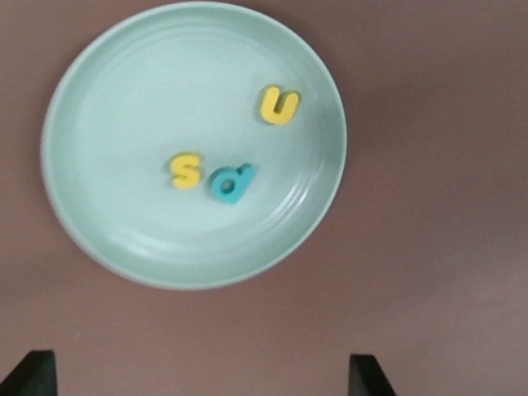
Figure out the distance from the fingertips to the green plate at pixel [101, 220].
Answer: 20.6 cm.
